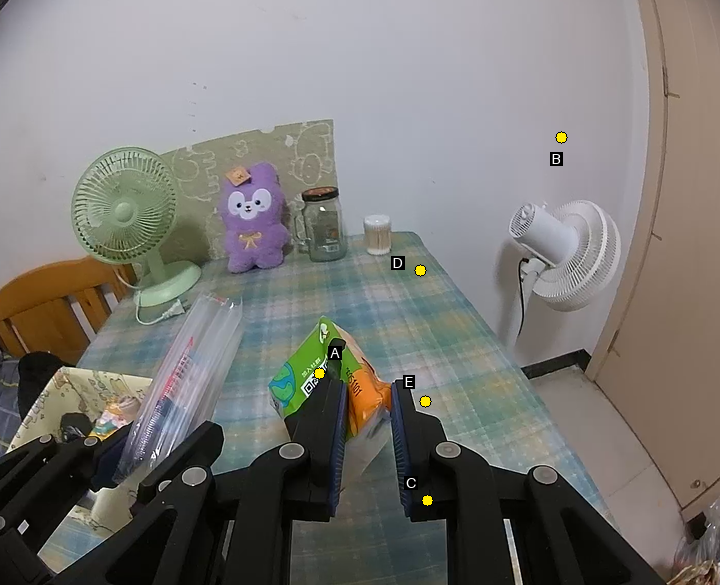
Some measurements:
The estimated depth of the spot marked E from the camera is 0.325 m.
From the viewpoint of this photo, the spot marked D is 0.579 m away.
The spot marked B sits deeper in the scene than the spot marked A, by 0.525 m.
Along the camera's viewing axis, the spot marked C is 0.062 m out.
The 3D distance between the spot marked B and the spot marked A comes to 0.918 m.
